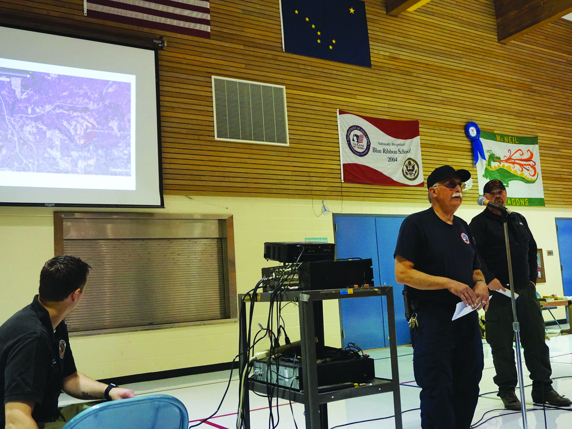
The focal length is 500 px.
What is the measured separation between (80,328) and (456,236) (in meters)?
4.66

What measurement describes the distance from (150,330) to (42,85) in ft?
10.4

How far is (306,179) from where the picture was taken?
754 cm

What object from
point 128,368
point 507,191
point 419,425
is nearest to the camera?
point 419,425

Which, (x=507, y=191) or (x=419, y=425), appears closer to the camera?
(x=419, y=425)

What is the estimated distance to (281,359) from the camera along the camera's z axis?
2549 mm

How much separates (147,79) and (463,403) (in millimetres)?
5399

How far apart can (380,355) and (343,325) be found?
0.68 metres

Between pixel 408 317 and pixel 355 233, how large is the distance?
17.0 ft

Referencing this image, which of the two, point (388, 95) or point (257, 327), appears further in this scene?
point (388, 95)

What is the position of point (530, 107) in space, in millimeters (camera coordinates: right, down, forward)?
(5052, -2217, 10287)

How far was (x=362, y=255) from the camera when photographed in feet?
26.0

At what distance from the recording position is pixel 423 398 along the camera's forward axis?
2537 millimetres

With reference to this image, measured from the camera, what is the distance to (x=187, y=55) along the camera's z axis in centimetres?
675

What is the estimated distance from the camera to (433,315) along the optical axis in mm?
2604

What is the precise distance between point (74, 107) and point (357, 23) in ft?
15.7

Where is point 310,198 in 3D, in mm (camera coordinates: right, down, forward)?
(380, -248, 7561)

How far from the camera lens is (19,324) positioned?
1.77 meters

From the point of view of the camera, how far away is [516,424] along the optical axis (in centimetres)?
329

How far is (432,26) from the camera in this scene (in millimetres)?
9242

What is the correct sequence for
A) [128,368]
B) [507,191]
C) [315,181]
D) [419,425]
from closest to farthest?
[419,425] < [128,368] < [315,181] < [507,191]

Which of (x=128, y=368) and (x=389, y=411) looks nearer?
(x=389, y=411)

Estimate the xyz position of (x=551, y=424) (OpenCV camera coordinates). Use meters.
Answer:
(1.74, 1.37, 3.26)
